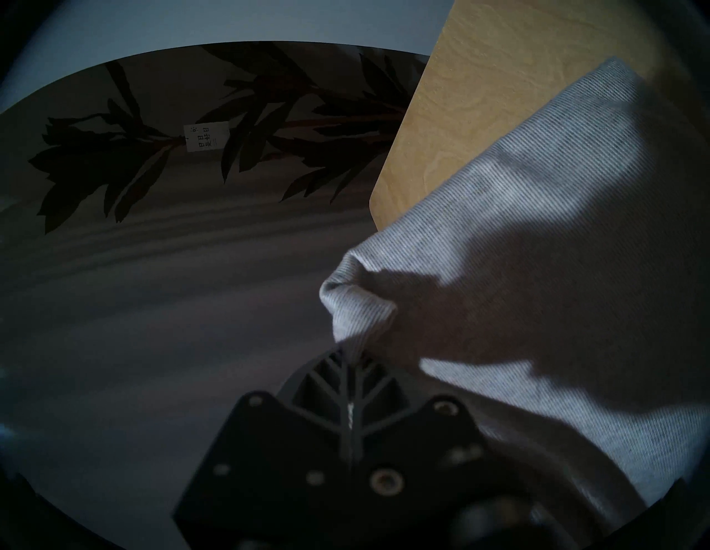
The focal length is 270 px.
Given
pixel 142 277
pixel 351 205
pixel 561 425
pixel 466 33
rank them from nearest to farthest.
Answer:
pixel 561 425
pixel 466 33
pixel 142 277
pixel 351 205

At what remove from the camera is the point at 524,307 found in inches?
5.09

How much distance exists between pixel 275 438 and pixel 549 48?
0.774 feet

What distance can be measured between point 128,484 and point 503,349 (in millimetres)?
921

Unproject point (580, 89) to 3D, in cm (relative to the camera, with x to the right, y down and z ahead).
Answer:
(10.5, -8.4, 9.6)

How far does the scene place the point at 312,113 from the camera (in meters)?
0.823

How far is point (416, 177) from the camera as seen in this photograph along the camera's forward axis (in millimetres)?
289

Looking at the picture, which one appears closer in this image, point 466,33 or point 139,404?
point 466,33

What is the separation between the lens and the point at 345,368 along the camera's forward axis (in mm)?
102

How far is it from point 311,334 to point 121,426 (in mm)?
582

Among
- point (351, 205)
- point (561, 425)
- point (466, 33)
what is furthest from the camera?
point (351, 205)

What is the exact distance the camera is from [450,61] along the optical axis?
0.674 feet

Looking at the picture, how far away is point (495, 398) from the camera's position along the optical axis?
138mm

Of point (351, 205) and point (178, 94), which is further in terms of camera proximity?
point (351, 205)

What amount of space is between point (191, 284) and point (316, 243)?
0.419 meters

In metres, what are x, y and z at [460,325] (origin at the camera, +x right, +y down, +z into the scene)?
(0.057, 0.027, 0.138)

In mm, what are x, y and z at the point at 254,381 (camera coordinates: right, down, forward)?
(-264, 295, 715)

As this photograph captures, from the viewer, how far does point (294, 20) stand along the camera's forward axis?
1.057 ft

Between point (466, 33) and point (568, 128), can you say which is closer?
point (568, 128)

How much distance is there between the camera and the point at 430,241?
0.442ft

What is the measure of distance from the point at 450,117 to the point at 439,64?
52 mm

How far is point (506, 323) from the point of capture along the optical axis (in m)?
0.133

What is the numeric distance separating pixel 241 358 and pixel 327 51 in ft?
3.255
